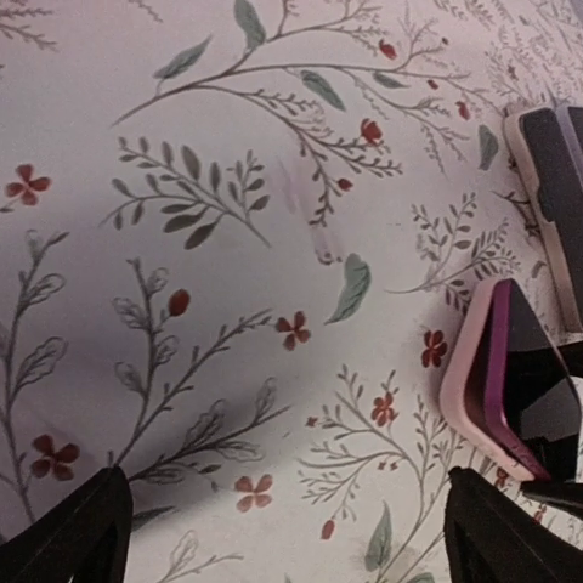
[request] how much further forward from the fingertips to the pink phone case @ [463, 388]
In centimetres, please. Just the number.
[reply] 5
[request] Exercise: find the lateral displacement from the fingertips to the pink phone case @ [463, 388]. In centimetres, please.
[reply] right by 7
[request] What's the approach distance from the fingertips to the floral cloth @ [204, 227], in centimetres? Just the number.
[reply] 6
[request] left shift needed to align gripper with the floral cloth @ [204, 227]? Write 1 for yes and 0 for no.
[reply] 1
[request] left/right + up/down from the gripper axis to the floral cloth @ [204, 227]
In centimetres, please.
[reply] left by 2, up by 5
